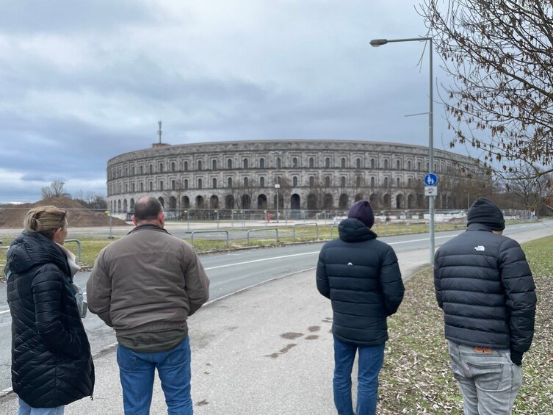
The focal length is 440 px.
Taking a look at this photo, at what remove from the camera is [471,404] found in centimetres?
355

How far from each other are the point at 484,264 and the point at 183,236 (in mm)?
29643

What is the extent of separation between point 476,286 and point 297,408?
7.77 ft

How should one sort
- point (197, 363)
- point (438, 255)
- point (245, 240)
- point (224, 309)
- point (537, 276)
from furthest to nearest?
point (245, 240) > point (537, 276) > point (224, 309) > point (197, 363) > point (438, 255)

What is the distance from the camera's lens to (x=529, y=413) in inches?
169

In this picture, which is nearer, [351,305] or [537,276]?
[351,305]

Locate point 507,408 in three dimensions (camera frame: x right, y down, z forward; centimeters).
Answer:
(173, 151, 332)

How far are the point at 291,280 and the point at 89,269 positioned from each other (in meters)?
7.59

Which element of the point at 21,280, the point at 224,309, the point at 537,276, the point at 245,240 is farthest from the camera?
the point at 245,240

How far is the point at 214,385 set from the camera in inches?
206

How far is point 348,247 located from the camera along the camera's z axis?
4044 millimetres

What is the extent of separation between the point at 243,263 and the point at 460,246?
15.1 m

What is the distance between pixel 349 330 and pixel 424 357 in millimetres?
2682

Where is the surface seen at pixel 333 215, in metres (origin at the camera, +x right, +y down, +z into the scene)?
(9.10, 1.30, 70.12)

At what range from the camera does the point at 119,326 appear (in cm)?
330

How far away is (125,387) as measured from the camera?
11.2 feet

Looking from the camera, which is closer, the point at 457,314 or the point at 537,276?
the point at 457,314

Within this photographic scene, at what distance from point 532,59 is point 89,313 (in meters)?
9.20

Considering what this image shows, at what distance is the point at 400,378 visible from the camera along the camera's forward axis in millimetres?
5342

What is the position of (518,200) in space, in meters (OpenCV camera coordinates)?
(4.38, -0.12, 7.99)

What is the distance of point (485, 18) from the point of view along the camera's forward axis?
6259 millimetres

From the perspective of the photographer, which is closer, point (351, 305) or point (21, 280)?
point (21, 280)

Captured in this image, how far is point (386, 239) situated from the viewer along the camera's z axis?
108ft
